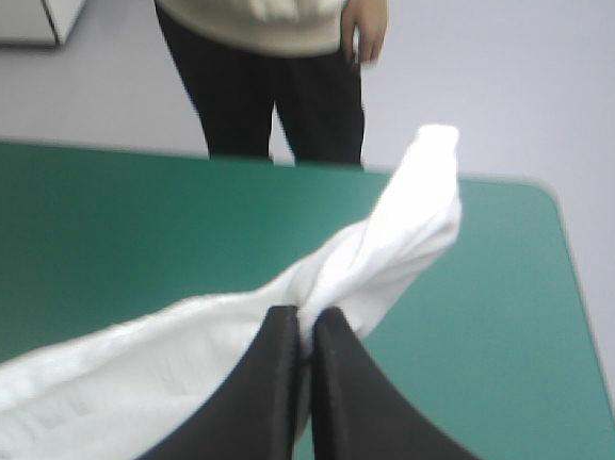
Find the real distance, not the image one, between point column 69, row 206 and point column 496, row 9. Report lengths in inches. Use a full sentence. The segment joining point column 69, row 206 and point column 496, row 9 has a length of 89.3 inches.
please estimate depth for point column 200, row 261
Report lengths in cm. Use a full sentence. The range from the camera to point column 200, row 261 is 58.4 centimeters.
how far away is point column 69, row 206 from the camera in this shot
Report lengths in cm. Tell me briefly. Point column 69, row 206 is at a depth of 62.8 centimeters.
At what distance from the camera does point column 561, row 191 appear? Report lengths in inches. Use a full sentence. The camera sees point column 561, row 191 at a depth of 65.9 inches.
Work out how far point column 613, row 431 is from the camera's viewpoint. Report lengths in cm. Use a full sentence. Point column 613, row 431 lies at roughly 48.6 centimeters from the camera.
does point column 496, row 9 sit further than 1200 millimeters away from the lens Yes.
